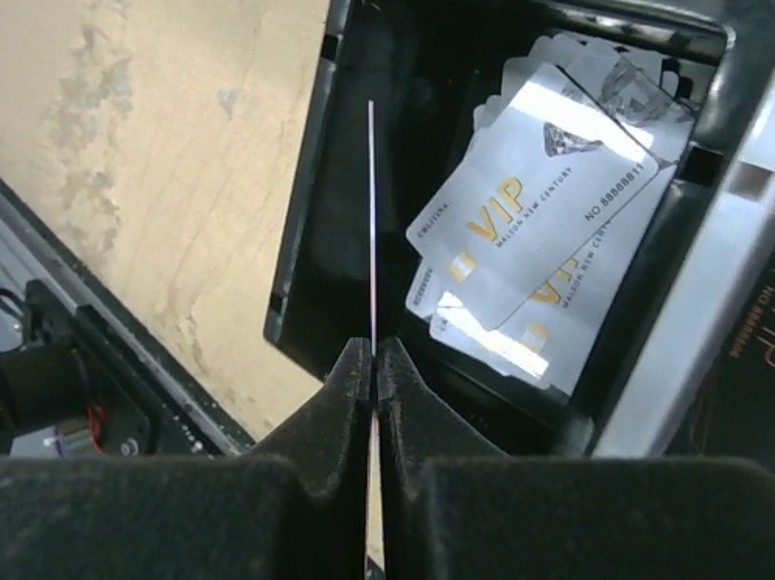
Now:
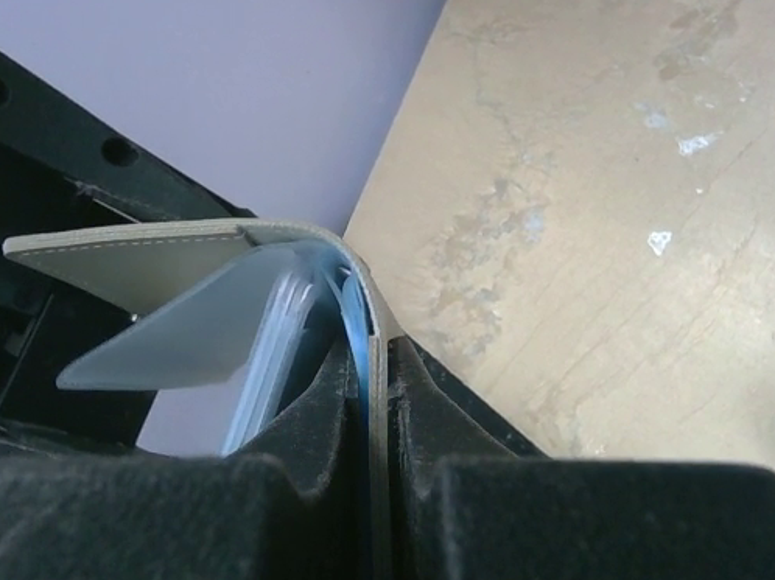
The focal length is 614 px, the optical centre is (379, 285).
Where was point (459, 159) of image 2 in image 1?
[49, 0]
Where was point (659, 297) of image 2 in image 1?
[235, 174]
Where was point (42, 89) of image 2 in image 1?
moved
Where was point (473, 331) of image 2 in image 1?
[100, 225]
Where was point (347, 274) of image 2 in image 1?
moved
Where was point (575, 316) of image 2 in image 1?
[173, 201]
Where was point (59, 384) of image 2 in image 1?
out of view
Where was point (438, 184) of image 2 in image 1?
[37, 37]
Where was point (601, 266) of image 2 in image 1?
[185, 137]
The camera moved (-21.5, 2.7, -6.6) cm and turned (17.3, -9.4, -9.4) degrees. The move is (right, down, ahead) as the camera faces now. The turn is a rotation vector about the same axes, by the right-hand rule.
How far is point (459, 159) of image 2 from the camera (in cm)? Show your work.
Same point in image 1: (49, 0)
Lens distortion: small
Corrected for the turn = (49, 0) rotated by (-17.3, 9.4, 9.4) degrees = (221, 179)
Disparity in x = 221 - 459 = -238 px
Pixels from centre = 221 - 379 = -158 px
Depth = (focal length * move right - pixels from centre * move ahead) / disparity = (614 * (-21.5) - (-158) * (-6.6)) / (-238) = (-13201 - 1042.8) / (-238) = -14243.8 / (-238) = 59.8 cm
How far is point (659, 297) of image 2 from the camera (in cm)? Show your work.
Same point in image 1: (235, 174)
Lens distortion: small
Corrected for the turn = (235, 174) rotated by (-17.3, 9.4, 9.4) degrees = (344, 348)
Disparity in x = 344 - 659 = -315 px
Pixels from centre = 344 - 379 = -35 px
Depth = (focal length * move right - pixels from centre * move ahead) / disparity = (614 * (-21.5) - (-35) * (-6.6)) / (-315) = (-13201 - 231) / (-315) = -13432 / (-315) = 42.6 cm
